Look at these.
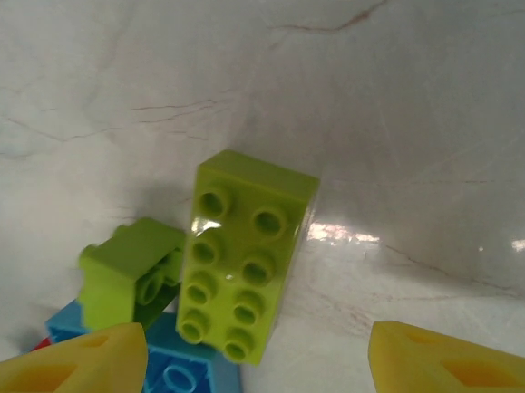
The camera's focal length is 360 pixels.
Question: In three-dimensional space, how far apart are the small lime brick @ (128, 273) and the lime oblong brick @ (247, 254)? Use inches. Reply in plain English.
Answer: The vector from the small lime brick @ (128, 273) to the lime oblong brick @ (247, 254) has a length of 1.5 inches.

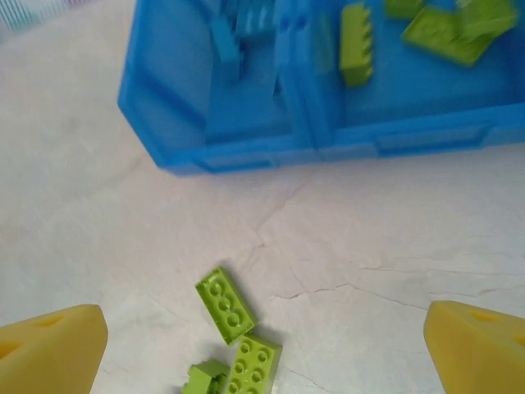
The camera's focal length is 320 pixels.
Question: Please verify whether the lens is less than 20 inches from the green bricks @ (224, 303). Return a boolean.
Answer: true

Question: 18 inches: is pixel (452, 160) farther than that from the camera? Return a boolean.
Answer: false

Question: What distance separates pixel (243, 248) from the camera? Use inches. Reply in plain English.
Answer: Judging by eye, pixel (243, 248) is 12.2 inches from the camera.

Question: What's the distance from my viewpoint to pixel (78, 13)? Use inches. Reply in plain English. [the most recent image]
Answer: Pixel (78, 13) sits 21.6 inches from the camera.

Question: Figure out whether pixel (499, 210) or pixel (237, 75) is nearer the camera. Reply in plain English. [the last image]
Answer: For pixel (237, 75) versus pixel (499, 210), closer to the camera is pixel (499, 210).

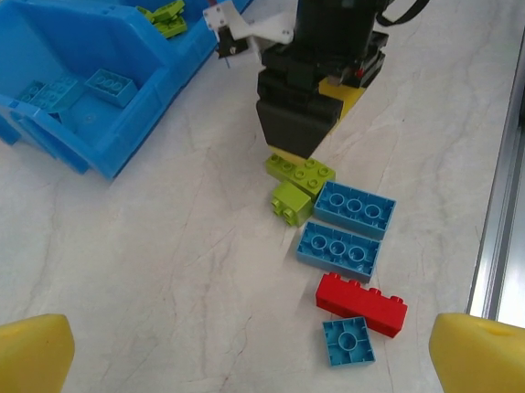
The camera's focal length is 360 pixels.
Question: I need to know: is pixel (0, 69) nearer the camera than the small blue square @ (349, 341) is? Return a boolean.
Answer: false

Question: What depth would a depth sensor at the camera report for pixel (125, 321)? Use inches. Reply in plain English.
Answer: The camera is separated from pixel (125, 321) by 12.4 inches.

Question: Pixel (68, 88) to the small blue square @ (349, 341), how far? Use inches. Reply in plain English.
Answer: The distance of pixel (68, 88) from the small blue square @ (349, 341) is about 18.0 inches.

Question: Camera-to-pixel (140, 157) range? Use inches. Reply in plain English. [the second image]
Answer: The camera sees pixel (140, 157) at a depth of 15.6 inches.

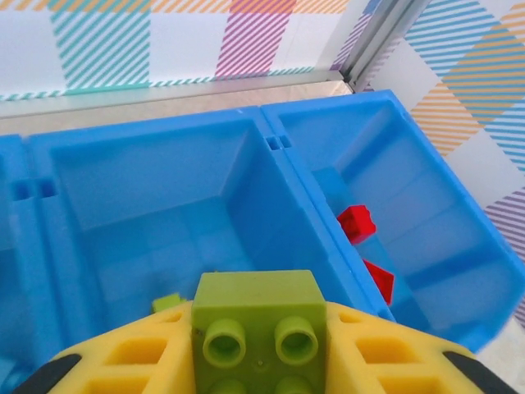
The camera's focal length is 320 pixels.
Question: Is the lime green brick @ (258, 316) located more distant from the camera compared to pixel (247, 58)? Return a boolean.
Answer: false

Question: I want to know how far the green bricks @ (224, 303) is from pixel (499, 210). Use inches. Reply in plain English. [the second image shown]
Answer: The distance of the green bricks @ (224, 303) from pixel (499, 210) is about 9.2 inches.

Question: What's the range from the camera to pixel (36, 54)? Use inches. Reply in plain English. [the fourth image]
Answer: The estimated depth of pixel (36, 54) from the camera is 11.8 inches.

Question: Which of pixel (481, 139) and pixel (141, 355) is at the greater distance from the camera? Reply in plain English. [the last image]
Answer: Of pixel (481, 139) and pixel (141, 355), the one farther from the camera is pixel (481, 139).

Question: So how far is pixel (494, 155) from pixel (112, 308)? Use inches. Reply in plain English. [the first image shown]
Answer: Measured point to point, pixel (494, 155) and pixel (112, 308) are 4.6 inches apart.

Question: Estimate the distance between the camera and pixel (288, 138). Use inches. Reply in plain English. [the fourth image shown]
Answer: Pixel (288, 138) has a depth from the camera of 9.4 inches.

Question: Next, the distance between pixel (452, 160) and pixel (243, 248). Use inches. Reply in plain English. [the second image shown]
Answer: Taking depth into account, pixel (452, 160) and pixel (243, 248) are 7.6 inches apart.

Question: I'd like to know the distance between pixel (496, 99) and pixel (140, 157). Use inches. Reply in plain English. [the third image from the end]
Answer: The distance from pixel (496, 99) to pixel (140, 157) is 14.3 inches.

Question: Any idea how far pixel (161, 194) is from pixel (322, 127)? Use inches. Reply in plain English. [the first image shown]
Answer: Pixel (322, 127) lies at a distance from pixel (161, 194) of about 2.4 inches.

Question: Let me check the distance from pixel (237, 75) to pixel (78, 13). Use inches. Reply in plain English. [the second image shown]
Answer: A string stretched from pixel (237, 75) to pixel (78, 13) would measure 15.5 inches.

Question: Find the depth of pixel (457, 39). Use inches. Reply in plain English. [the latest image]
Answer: Pixel (457, 39) has a depth from the camera of 16.3 inches.

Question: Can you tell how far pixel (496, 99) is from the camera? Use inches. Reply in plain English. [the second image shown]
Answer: The camera's distance to pixel (496, 99) comes out to 9.8 inches.

